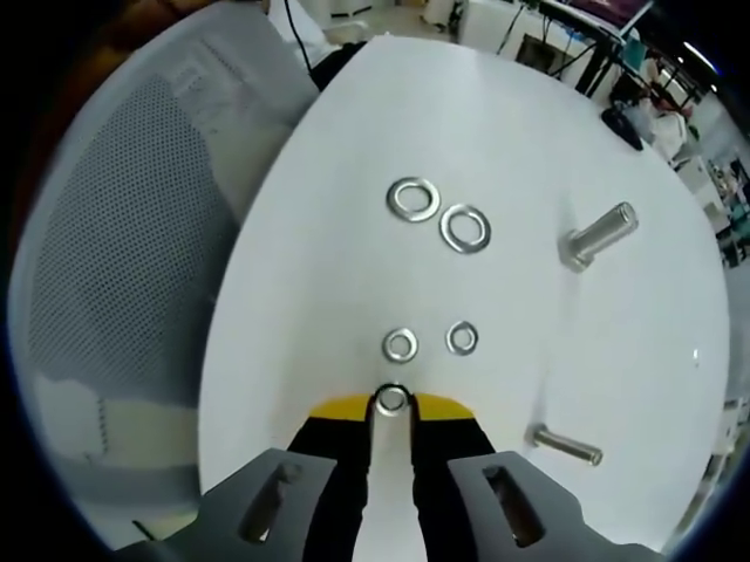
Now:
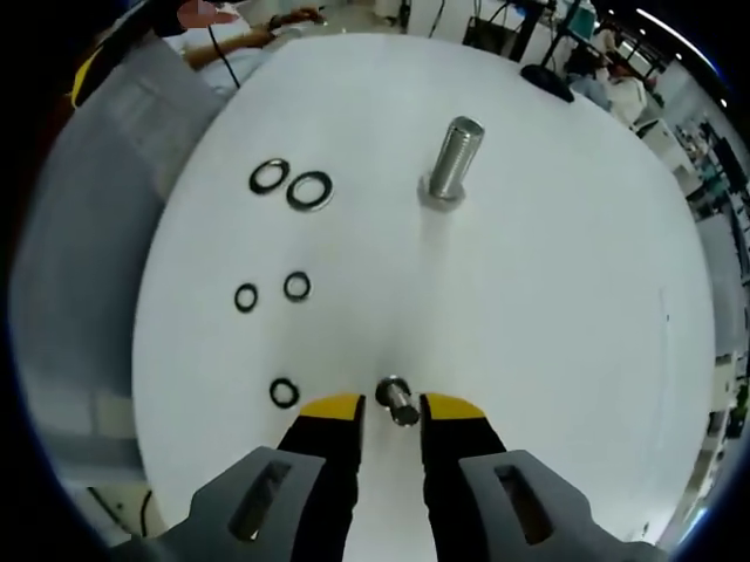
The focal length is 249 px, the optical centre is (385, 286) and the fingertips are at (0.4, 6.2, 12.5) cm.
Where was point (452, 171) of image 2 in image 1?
[600, 242]
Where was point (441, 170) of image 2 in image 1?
[587, 237]
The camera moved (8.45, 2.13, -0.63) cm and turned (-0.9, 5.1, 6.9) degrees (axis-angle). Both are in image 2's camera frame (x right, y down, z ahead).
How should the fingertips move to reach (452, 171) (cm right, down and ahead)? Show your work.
In image 1: (600, 242)
Lens distortion: too large to triangulate
Estimated depth ~ 13.1 cm
Right of the camera ~ 4.0 cm
Down from the camera ~ -6.7 cm
From the fingertips = (right, down, depth) - fingertips = (4.0, -6.7, 13.1) - (0.4, 6.2, 12.5) = (3.6, -12.9, 0.6) cm
Between the fingers? no
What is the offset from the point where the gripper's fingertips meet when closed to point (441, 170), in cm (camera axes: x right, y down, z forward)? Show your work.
In image 1: (587, 237)
Lens distortion: too large to triangulate
Estimated depth ~ 13.6 cm
Right of the camera ~ 3.4 cm
Down from the camera ~ -7.0 cm
From the fingertips = (right, down, depth) - fingertips = (3.4, -7.0, 13.6) - (0.4, 6.2, 12.5) = (3.0, -13.2, 1.1) cm
Between the fingers? no
